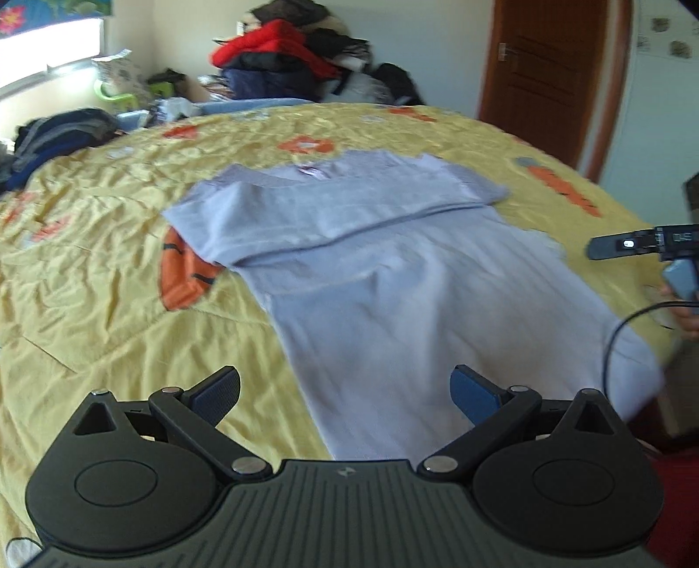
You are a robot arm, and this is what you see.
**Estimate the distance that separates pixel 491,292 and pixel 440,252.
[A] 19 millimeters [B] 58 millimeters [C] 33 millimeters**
[B]

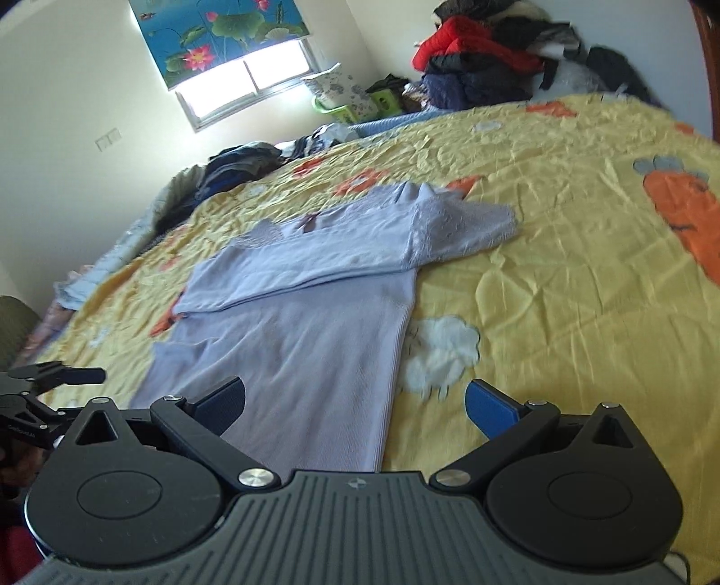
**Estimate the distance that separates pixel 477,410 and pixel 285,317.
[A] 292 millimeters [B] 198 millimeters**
[B]

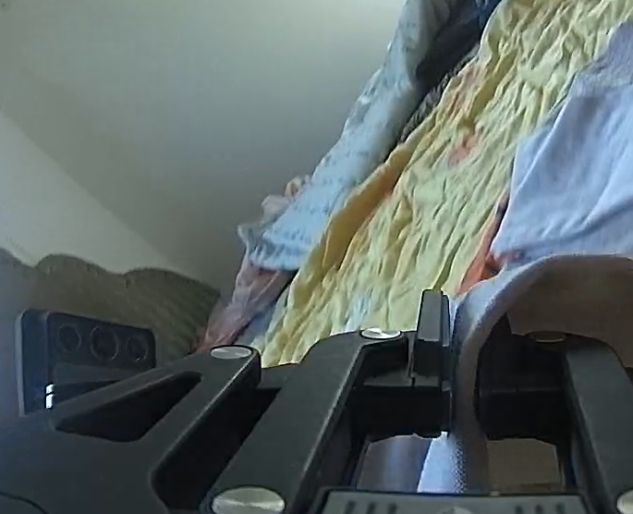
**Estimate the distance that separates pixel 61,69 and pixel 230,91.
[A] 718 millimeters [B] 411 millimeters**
[A]

